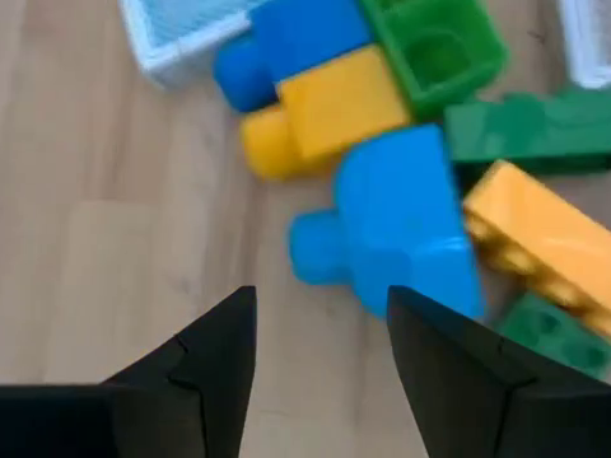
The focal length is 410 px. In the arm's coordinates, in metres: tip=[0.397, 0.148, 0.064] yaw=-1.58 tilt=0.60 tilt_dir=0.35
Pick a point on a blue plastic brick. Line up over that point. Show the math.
Blue plastic brick: at (383, 242)
Where the gripper would land: (342, 305)
Gap right in the picture: about 0.017 m
Gap up in the picture: about 0.019 m
Picture right, in the arm's axes = (cos(yaw), sin(yaw)) = (cos(-1.58), sin(-1.58)) = (-0.009, -1.000)
Picture up, in the arm's axes = (-sin(yaw), cos(yaw)) = (1.000, -0.009)
Move = gap right * picture right + gap up * picture up = 0.017 * (-0.009, -1.000) + 0.019 * (1.000, -0.009) = (0.019, -0.017) m
Target = tip + move = (0.397, 0.148) + (0.019, -0.017) = (0.416, 0.131) m
Length of the move = sqrt(0.019^2 + (-0.017)^2) = 0.025 m
Lined up before the move (within 0.02 m)? 0.025 >= 0.02, so no
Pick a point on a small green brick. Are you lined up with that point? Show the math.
Small green brick: at (536, 325)
Where the gripper would land: (342, 305)
Gap right in the picture: about 0.063 m
Gap up in the picture: about -0.007 m
Picture right, in the arm's axes = (cos(yaw), sin(yaw)) = (cos(-1.58), sin(-1.58)) = (-0.009, -1.000)
Picture up, in the arm's axes = (-sin(yaw), cos(yaw)) = (1.000, -0.009)
Move = gap right * picture right + gap up * picture up = 0.063 * (-0.009, -1.000) + (-0.007) * (1.000, -0.009) = (-0.008, -0.063) m
Target = tip + move = (0.397, 0.148) + (-0.008, -0.063) = (0.389, 0.085) m
Length of the move = sqrt((-0.008)^2 + (-0.063)^2) = 0.064 m
Lined up (within 0.02 m)? 0.064 >= 0.02, so no
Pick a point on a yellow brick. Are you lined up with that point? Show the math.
Yellow brick: at (589, 271)
Where the gripper would land: (342, 305)
Gap right in the picture: about 0.076 m
Gap up in the picture: about 0.008 m
Picture right, in the arm's axes = (cos(yaw), sin(yaw)) = (cos(-1.58), sin(-1.58)) = (-0.009, -1.000)
Picture up, in the arm's axes = (-sin(yaw), cos(yaw)) = (1.000, -0.009)
Move = gap right * picture right + gap up * picture up = 0.076 * (-0.009, -1.000) + 0.008 * (1.000, -0.009) = (0.007, -0.076) m
Target = tip + move = (0.397, 0.148) + (0.007, -0.076) = (0.404, 0.072) m
Length of the move = sqrt(0.007^2 + (-0.076)^2) = 0.076 m
Lined up (within 0.02 m)? 0.076 >= 0.02, so no
